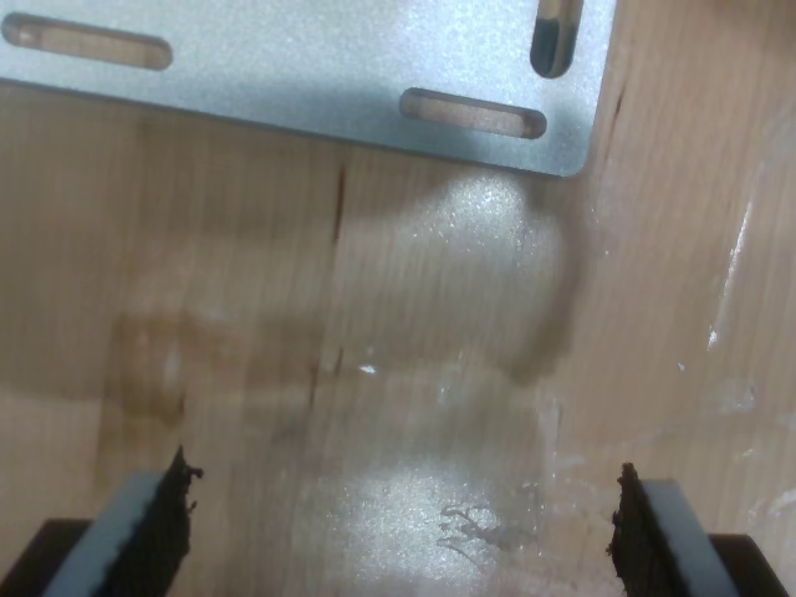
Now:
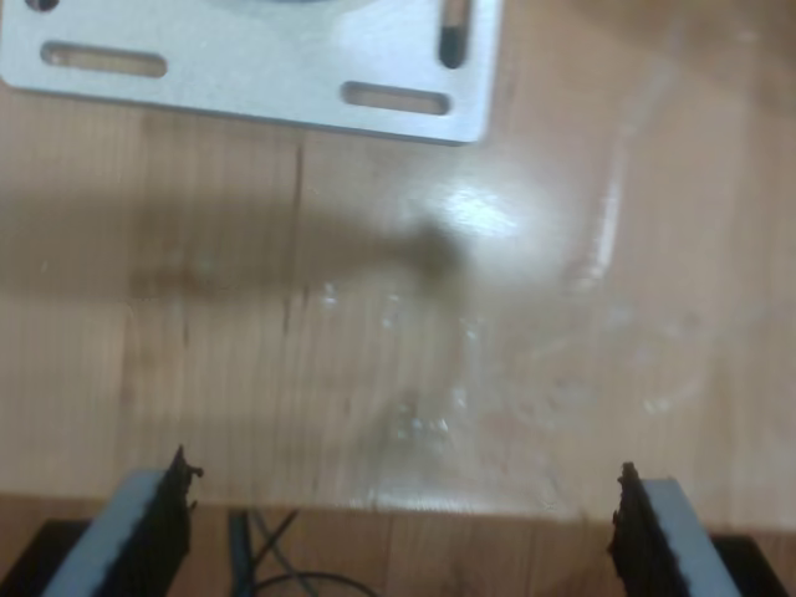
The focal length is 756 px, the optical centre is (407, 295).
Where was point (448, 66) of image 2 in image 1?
[542, 74]
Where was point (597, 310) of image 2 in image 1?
[705, 391]
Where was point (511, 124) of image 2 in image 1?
[617, 151]
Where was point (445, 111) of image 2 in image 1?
[538, 134]
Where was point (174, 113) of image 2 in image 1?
[180, 117]
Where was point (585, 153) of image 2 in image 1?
[708, 193]
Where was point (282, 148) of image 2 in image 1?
[320, 169]
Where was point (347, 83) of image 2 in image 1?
[410, 92]
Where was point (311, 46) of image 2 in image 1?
[366, 37]
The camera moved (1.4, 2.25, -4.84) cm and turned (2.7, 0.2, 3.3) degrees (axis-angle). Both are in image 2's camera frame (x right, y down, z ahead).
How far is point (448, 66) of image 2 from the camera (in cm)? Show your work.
Match in image 1: (542, 74)
Lens distortion: small
Without the rotation = (542, 74) rotated by (-2.7, -0.2, -3.3) degrees = (526, 105)
Disparity in x = 526 − 448 = 78 px
Pixels from centre = 526 − 407 = 119 px
Depth = (focal length × move right − pixels from centre × move ahead) ÷ disparity = (756 × 1.4 − 119 × (-4.84)) ÷ 78 = (1058.4 − (-575.96)) ÷ 78 = 1634.36 ÷ 78 = 21.0 cm
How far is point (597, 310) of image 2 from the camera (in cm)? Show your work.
Match in image 1: (705, 391)
Lens distortion: small
Without the rotation = (705, 391) rotated by (-2.7, -0.2, -3.3) degrees = (710, 410)
Disparity in x = 710 − 597 = 113 px
Pixels from centre = 710 − 407 = 303 px
Depth = (focal length × move right − pixels from centre × move ahead) ÷ disparity = (756 × 1.4 − 303 × (-4.84)) ÷ 113 = (1058.4 − (-1466.52)) ÷ 113 = 2524.92 ÷ 113 = 22.3 cm
